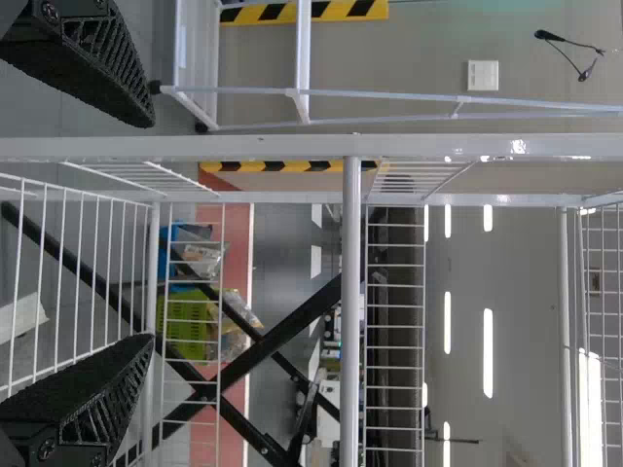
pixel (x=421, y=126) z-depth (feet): 5.0
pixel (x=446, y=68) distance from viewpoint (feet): 5.0
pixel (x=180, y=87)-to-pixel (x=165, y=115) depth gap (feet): 1.0
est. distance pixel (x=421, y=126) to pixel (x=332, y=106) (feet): 1.2
